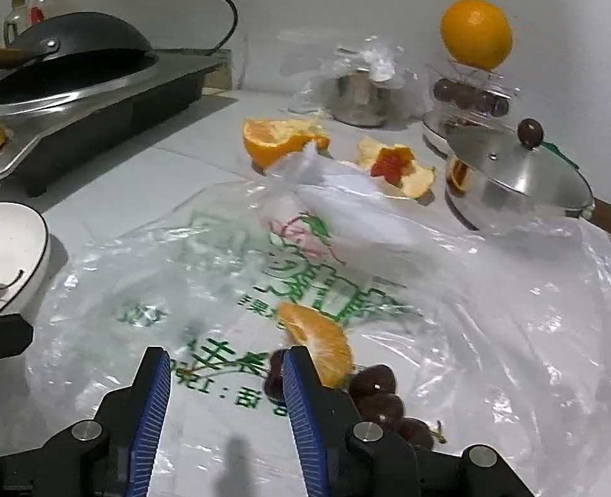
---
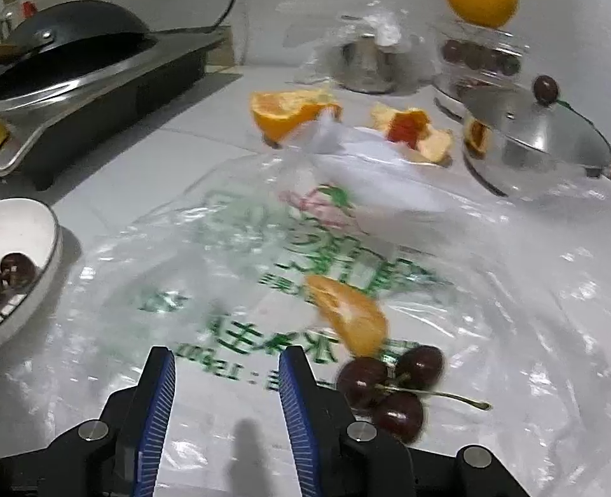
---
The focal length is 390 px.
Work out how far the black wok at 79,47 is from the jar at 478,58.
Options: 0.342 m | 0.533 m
0.533 m

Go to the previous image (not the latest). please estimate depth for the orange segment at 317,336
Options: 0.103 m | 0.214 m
0.214 m

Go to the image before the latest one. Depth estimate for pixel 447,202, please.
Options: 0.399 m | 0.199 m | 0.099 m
0.399 m

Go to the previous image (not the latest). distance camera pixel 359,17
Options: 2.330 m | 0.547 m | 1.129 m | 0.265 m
0.547 m

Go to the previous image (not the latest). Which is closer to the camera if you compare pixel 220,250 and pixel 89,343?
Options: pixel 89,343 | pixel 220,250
pixel 89,343

